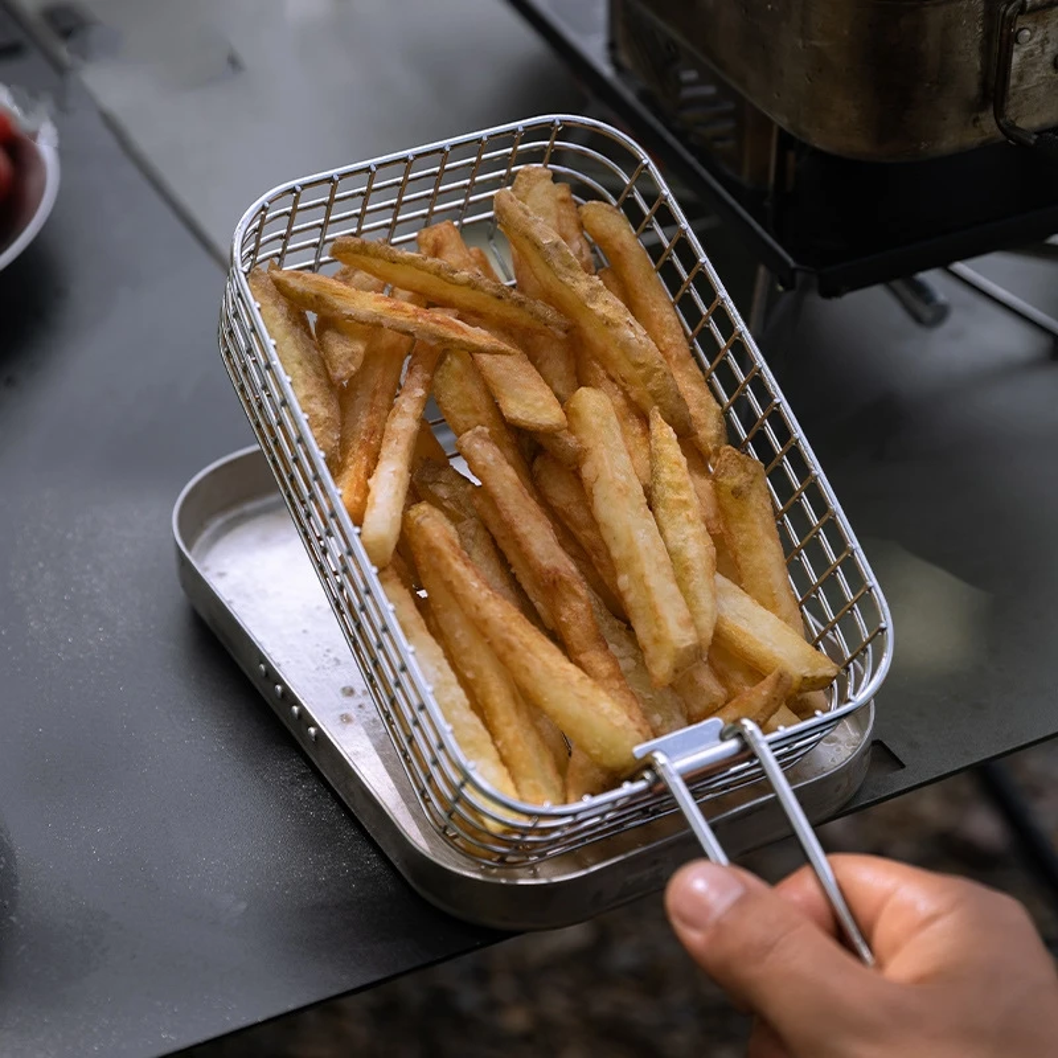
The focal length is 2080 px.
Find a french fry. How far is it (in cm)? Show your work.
Pixel: (549, 570)
Edge pixels: (472, 430), (644, 737)
Apparent size = sqrt((644 - 472)^2 + (737 - 430)^2) = 352 px
Actual size: about 8.8 cm
Distance from the camera = focal length * actual size / apparent size = 2080 * 8.8 / 352 = 52.0 cm
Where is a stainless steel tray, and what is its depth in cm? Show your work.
Pixel: (364, 754)
Edge pixels: (179, 569), (745, 849)
Apparent size = sqrt((745 - 179)^2 + (849 - 569)^2) = 631 px
Actual size: about 17.2 cm
Distance from the camera = focal length * actual size / apparent size = 2080 * 17.2 / 631 = 56.7 cm
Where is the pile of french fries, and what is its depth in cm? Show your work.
Pixel: (550, 495)
Edge pixels: (392, 246), (683, 722)
Apparent size = sqrt((683 - 392)^2 + (722 - 246)^2) = 558 px
Actual size: about 14.2 cm
Distance from the camera = focal length * actual size / apparent size = 2080 * 14.2 / 558 = 52.9 cm
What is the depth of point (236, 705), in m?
0.597
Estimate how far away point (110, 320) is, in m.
0.742
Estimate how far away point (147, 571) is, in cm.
64.2
